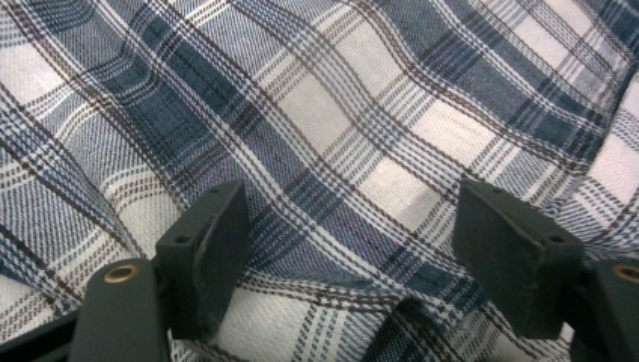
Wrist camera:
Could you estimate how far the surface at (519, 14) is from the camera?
~17.7 centimetres
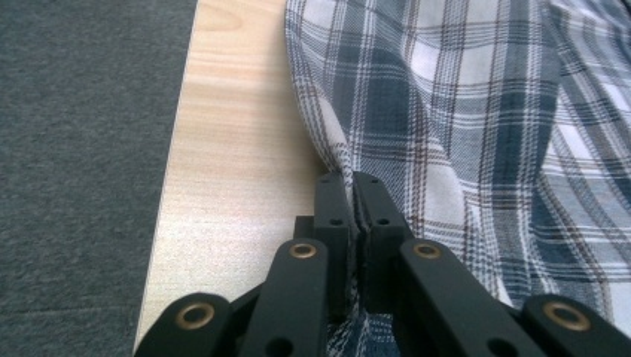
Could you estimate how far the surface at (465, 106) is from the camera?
~17.1 centimetres
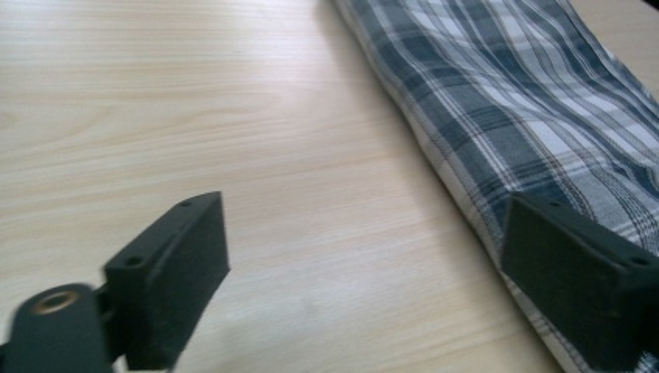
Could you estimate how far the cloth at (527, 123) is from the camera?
~19.6 centimetres
